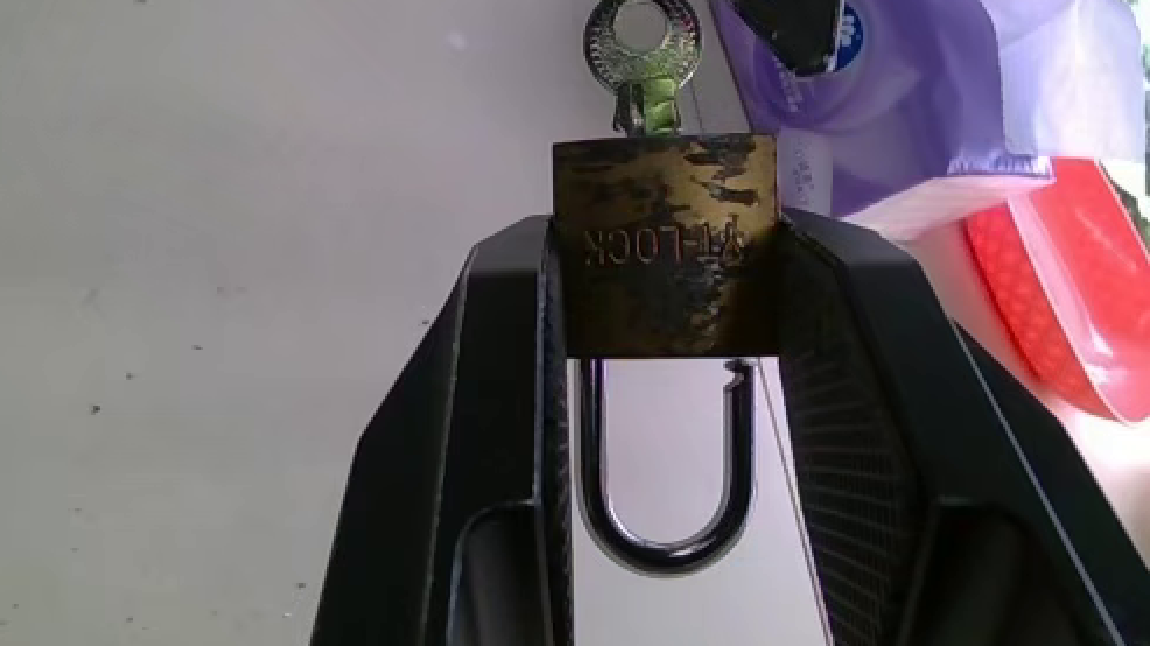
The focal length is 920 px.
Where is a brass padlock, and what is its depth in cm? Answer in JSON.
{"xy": [663, 222], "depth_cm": 9.6}
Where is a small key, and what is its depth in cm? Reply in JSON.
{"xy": [642, 78], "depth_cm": 10.1}
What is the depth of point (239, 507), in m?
0.175
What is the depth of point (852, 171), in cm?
29.0
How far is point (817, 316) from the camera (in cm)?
8.1
